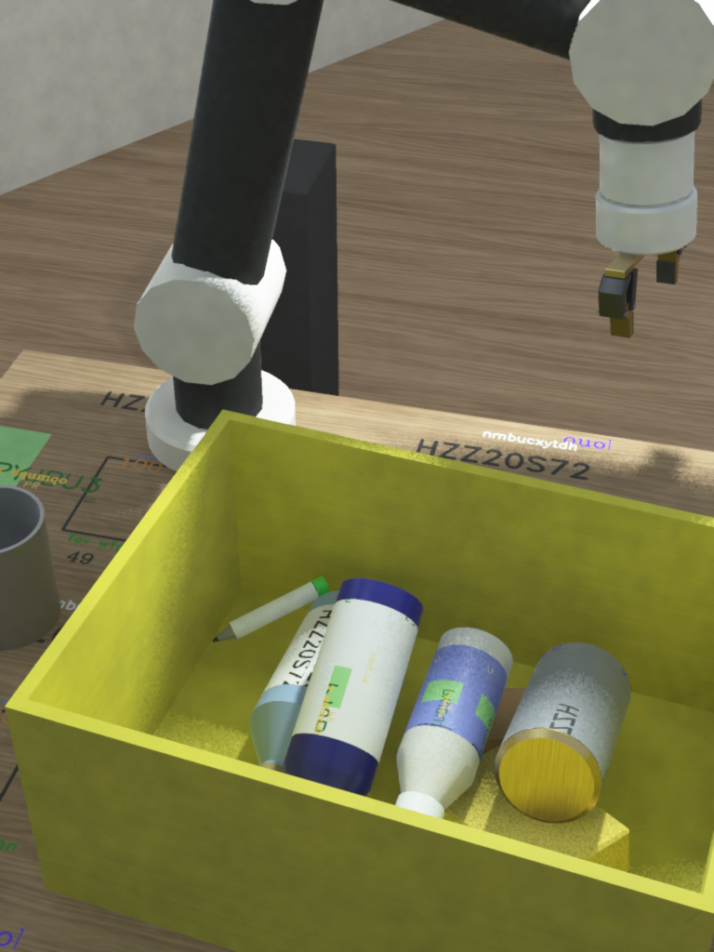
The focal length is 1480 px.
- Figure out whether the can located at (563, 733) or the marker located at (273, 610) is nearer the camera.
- The can
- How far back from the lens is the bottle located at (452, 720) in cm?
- Approximately 92.2 cm
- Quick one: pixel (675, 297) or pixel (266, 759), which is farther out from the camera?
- Pixel (675, 297)
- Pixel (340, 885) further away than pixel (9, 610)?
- No
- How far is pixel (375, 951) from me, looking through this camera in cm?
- Approximately 85.4 cm
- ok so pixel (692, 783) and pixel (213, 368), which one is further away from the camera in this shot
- Pixel (213, 368)
